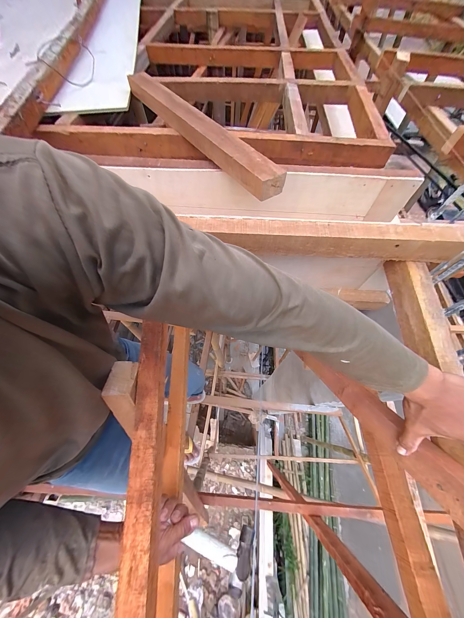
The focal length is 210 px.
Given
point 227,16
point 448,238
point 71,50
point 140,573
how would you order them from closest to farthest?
1. point 140,573
2. point 448,238
3. point 71,50
4. point 227,16

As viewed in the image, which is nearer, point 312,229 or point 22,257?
point 22,257

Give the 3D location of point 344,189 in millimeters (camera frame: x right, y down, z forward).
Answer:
(275, -293, 519)

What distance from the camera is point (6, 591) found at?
27.0 centimetres

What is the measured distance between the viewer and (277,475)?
2.14 metres

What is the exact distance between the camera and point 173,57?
1.09 metres

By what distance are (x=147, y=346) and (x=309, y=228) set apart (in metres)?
0.35

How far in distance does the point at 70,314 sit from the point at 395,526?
0.66 meters

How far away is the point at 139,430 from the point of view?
0.30 meters

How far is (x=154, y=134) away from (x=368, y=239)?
0.60 meters

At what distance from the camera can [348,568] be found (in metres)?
0.69

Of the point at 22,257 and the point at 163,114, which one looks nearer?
the point at 22,257

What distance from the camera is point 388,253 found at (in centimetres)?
40.5

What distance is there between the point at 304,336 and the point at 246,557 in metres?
0.45

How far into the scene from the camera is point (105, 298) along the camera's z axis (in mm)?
193

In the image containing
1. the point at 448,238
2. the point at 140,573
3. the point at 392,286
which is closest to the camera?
the point at 140,573

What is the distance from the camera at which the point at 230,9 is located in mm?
1564

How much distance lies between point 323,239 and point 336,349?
0.736ft

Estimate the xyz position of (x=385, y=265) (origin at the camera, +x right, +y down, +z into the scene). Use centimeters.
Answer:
(33.8, -9.6, 46.5)

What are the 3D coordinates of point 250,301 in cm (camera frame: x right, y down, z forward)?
(1.9, -0.8, 21.3)

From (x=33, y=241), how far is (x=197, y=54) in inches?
57.90

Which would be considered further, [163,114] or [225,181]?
[163,114]

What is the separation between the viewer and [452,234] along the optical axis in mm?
372
